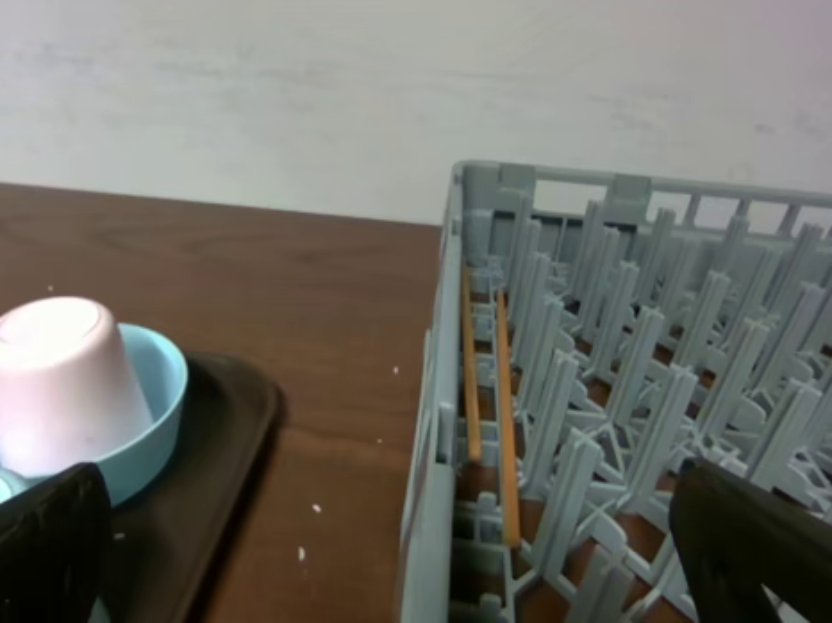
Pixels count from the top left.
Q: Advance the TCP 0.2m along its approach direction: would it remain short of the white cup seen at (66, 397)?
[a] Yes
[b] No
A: b
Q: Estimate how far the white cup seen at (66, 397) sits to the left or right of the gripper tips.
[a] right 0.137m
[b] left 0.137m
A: b
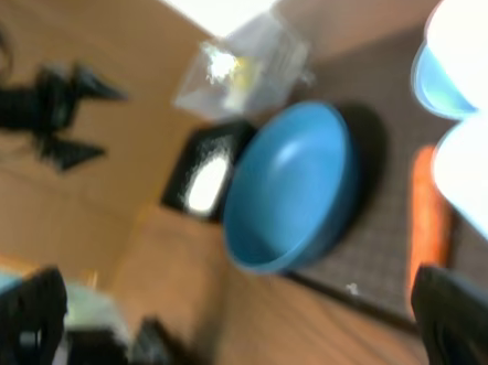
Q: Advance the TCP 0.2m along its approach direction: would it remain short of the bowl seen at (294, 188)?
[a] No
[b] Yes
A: b
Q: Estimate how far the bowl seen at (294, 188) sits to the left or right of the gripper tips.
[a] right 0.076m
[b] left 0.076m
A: a
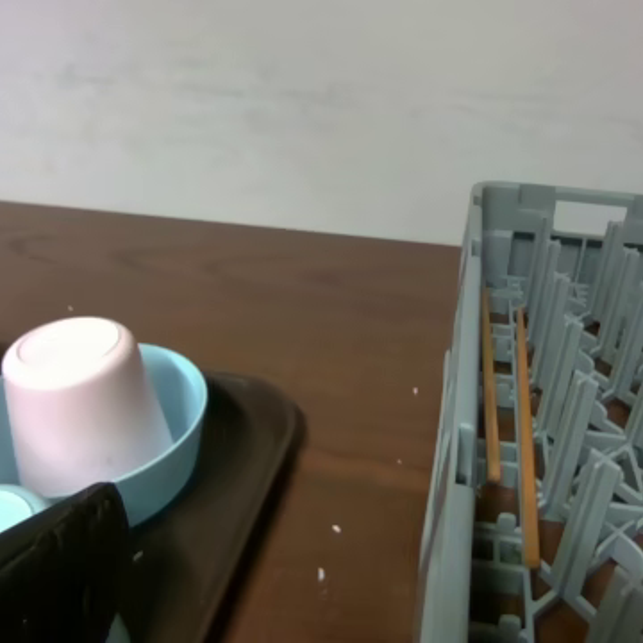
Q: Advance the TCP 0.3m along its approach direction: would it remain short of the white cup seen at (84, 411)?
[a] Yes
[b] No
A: b
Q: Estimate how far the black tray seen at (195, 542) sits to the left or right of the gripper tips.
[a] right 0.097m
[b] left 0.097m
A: b
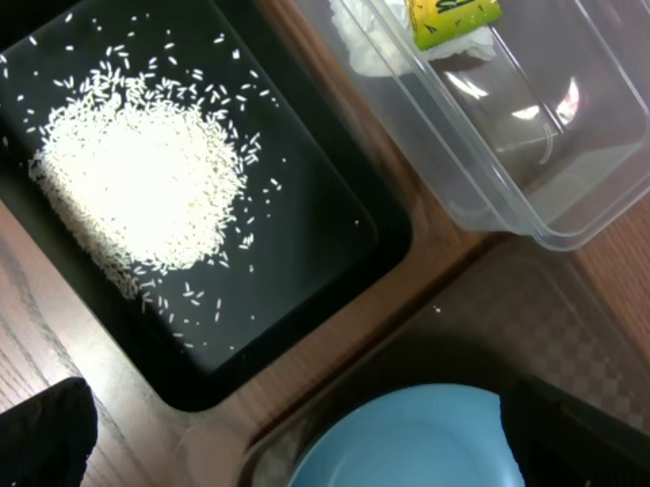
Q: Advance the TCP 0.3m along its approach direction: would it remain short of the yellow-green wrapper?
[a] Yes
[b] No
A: b
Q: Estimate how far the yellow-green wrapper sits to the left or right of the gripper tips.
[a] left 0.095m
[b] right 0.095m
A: b
